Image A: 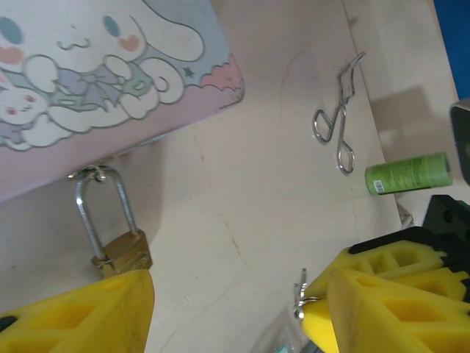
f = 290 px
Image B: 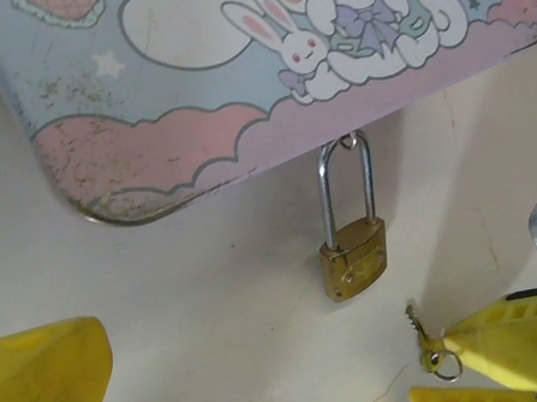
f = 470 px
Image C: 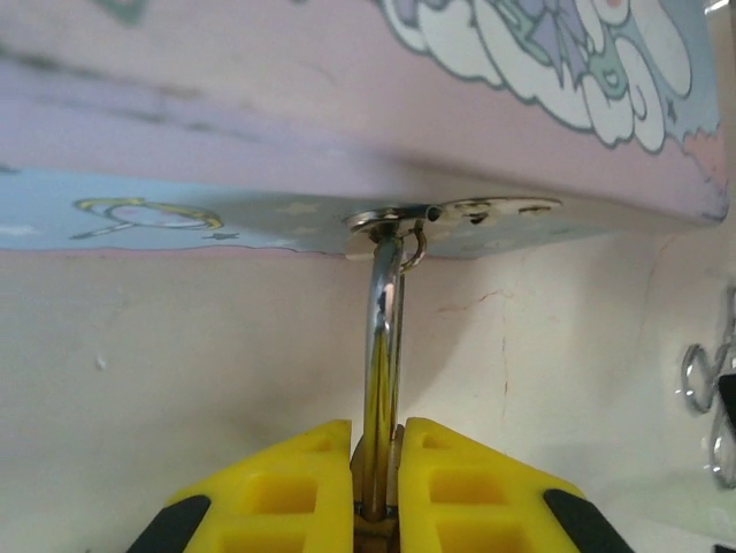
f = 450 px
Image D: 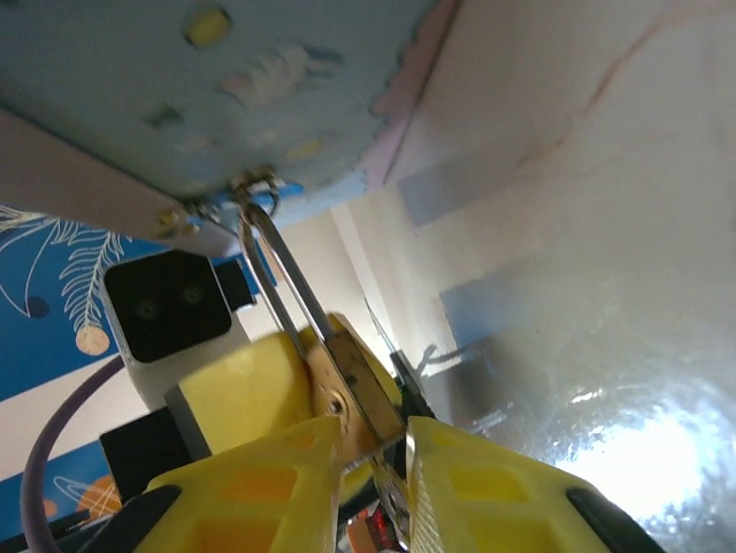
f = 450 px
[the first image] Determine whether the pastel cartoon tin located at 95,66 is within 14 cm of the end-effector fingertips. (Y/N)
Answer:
Y
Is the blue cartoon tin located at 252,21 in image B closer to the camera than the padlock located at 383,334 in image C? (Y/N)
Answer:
N
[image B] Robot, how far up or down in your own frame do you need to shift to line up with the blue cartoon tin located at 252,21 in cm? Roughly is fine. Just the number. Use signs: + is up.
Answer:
5
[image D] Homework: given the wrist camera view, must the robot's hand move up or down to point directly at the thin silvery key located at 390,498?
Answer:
down
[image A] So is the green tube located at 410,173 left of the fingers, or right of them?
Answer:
right
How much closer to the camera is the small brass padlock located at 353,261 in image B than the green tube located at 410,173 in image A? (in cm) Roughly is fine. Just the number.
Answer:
23
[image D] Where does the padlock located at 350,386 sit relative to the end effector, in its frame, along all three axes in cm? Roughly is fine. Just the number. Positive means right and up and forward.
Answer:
[0, 1, 0]
